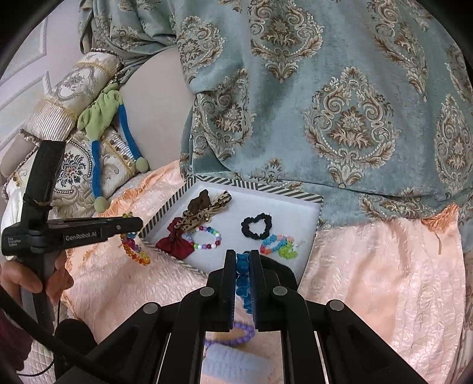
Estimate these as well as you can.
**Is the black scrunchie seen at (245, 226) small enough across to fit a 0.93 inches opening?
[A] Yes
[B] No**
[B] No

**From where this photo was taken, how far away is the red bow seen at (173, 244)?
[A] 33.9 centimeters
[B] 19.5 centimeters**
[A] 33.9 centimeters

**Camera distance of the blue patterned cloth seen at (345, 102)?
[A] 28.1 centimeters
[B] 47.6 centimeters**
[A] 28.1 centimeters

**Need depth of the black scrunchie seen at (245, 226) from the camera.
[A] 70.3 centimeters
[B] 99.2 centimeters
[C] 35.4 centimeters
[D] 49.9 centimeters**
[C] 35.4 centimeters

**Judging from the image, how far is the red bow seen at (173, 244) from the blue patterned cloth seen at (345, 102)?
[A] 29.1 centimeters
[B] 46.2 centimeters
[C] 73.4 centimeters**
[B] 46.2 centimeters

